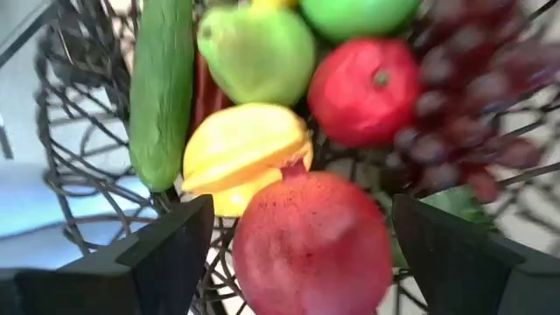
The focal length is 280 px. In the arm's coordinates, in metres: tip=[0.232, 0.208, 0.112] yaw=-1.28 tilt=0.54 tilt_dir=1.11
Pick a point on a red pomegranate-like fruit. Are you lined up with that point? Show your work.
Red pomegranate-like fruit: at (311, 241)
Where the gripper would land: (311, 201)
Error right in the image: about 0.002 m
Error up in the image: about -0.015 m
Image right, in the arm's axes = (cos(yaw), sin(yaw)) = (cos(-1.28), sin(-1.28)) = (0.287, -0.958)
Image up, in the arm's axes = (-sin(yaw), cos(yaw)) = (0.958, 0.287)
Move = error right * image right + error up * image up = 0.002 * (0.287, -0.958) + (-0.015) * (0.958, 0.287) = (-0.014, -0.006) m
Goal = tip + move = (0.232, 0.208) + (-0.014, -0.006) = (0.218, 0.202) m
Length of the move = sqrt((-0.014)^2 + (-0.006)^2) = 0.015 m
Lined up (within 0.02 m)? 0.015 < 0.02, so yes
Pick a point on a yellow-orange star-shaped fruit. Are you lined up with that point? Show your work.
Yellow-orange star-shaped fruit: at (241, 150)
Where the gripper would land: (311, 201)
Error right in the image: about -0.052 m
Error up in the image: about 0.022 m
Image right, in the arm's axes = (cos(yaw), sin(yaw)) = (cos(-1.28), sin(-1.28)) = (0.287, -0.958)
Image up, in the arm's axes = (-sin(yaw), cos(yaw)) = (0.958, 0.287)
Move = error right * image right + error up * image up = -0.052 * (0.287, -0.958) + 0.022 * (0.958, 0.287) = (0.006, 0.056) m
Goal = tip + move = (0.232, 0.208) + (0.006, 0.056) = (0.238, 0.264) m
Length of the move = sqrt(0.006^2 + 0.056^2) = 0.056 m
Lined up (within 0.02 m)? 0.056 >= 0.02, so no
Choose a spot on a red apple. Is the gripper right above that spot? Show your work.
Red apple: at (363, 87)
Where the gripper would land: (311, 201)
Error right in the image: about 0.015 m
Error up in the image: about 0.054 m
Image right, in the arm's axes = (cos(yaw), sin(yaw)) = (cos(-1.28), sin(-1.28)) = (0.287, -0.958)
Image up, in the arm's axes = (-sin(yaw), cos(yaw)) = (0.958, 0.287)
Move = error right * image right + error up * image up = 0.015 * (0.287, -0.958) + 0.054 * (0.958, 0.287) = (0.056, 0.001) m
Goal = tip + move = (0.232, 0.208) + (0.056, 0.001) = (0.288, 0.209) m
Length of the move = sqrt(0.056^2 + 0.001^2) = 0.056 m
Lined up (within 0.02 m)? 0.056 >= 0.02, so no
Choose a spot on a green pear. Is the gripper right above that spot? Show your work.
Green pear: at (258, 52)
Where the gripper would land: (311, 201)
Error right in the image: about -0.042 m
Error up in the image: about 0.077 m
Image right, in the arm's axes = (cos(yaw), sin(yaw)) = (cos(-1.28), sin(-1.28)) = (0.287, -0.958)
Image up, in the arm's axes = (-sin(yaw), cos(yaw)) = (0.958, 0.287)
Move = error right * image right + error up * image up = -0.042 * (0.287, -0.958) + 0.077 * (0.958, 0.287) = (0.062, 0.062) m
Goal = tip + move = (0.232, 0.208) + (0.062, 0.062) = (0.294, 0.270) m
Length of the move = sqrt(0.062^2 + 0.062^2) = 0.088 m
Lined up (within 0.02 m)? 0.088 >= 0.02, so no
